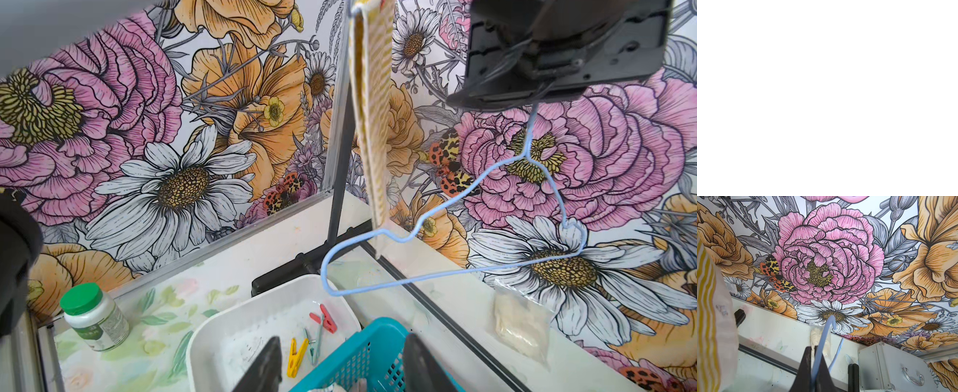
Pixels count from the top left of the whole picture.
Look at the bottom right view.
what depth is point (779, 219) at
Point (779, 219) sits about 259 millimeters away.

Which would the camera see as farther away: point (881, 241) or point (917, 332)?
Point (917, 332), I'd say.

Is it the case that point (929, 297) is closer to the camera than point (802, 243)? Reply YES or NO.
NO

